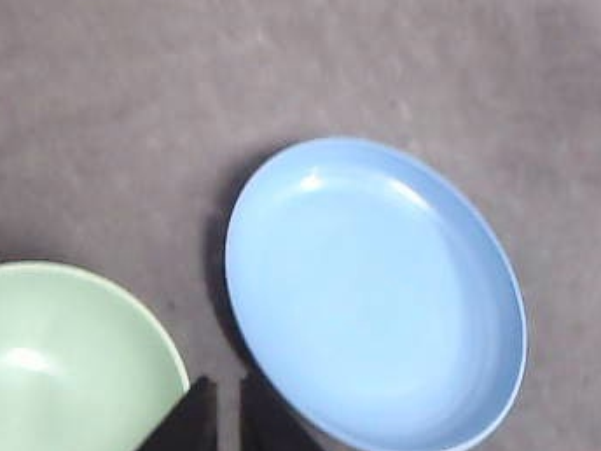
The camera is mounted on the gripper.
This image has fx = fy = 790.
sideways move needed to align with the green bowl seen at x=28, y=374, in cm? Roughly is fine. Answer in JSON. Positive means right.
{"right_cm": -10}
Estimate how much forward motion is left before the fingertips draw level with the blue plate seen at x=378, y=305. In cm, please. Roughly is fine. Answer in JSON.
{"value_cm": 33}
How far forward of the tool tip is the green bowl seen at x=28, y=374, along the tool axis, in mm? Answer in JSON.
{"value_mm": 231}
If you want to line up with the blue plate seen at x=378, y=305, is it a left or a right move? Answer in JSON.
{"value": "right"}
